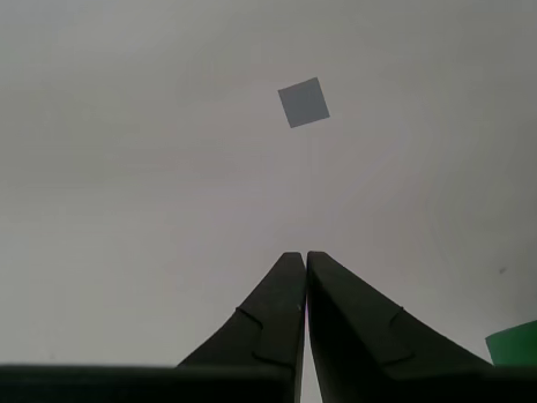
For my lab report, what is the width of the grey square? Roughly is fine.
2cm
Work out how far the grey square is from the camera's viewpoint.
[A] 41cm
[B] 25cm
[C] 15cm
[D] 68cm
[B] 25cm
